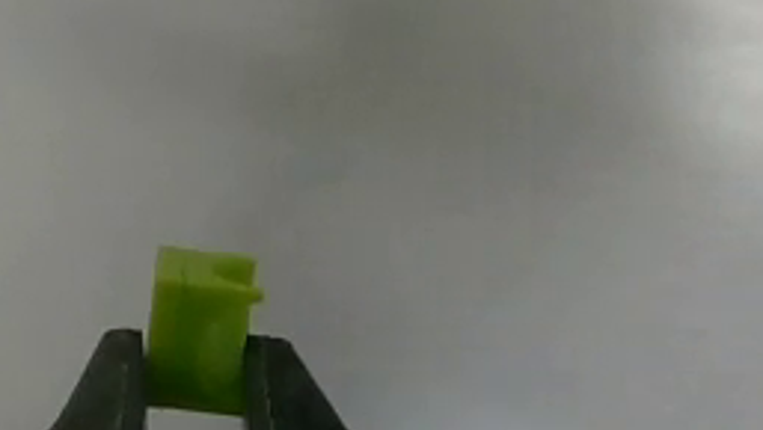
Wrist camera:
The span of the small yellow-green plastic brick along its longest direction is 1.8 cm.
